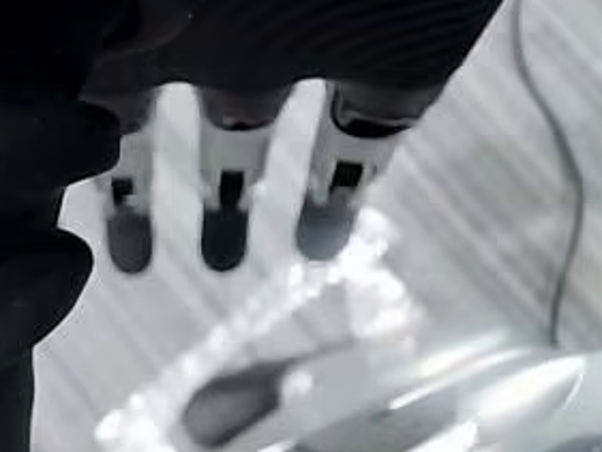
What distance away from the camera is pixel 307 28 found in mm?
86

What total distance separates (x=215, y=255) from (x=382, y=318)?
383 millimetres

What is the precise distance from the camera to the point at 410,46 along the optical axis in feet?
0.309

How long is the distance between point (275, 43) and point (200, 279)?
490 mm

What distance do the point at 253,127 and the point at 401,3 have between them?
49 mm

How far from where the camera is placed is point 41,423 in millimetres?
524

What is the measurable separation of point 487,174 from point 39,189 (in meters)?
0.588

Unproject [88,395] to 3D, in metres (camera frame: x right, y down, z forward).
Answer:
(-0.181, 0.146, 0.532)

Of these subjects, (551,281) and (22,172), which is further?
(551,281)

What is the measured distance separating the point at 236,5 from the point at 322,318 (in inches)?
19.63

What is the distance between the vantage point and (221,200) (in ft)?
0.561

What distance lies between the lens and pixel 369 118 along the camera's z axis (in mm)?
119

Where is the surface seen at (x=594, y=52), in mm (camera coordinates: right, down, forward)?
(236, -139, 651)

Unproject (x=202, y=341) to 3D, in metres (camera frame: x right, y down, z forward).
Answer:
(-0.082, 0.099, 0.552)

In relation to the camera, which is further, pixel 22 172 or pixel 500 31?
pixel 500 31

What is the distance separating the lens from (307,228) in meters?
0.169

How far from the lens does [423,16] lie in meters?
0.088

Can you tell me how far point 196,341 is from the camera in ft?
1.810

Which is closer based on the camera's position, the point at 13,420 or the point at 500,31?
the point at 13,420

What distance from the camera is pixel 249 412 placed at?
542 mm

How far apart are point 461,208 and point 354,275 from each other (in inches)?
4.10
